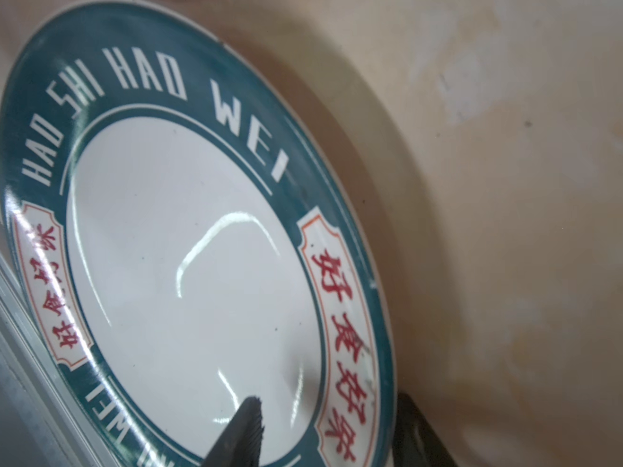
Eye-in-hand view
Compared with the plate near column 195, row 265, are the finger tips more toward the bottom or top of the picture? bottom
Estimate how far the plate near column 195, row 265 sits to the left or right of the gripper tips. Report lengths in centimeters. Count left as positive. 4.6
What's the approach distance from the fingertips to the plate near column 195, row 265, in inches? 1.4
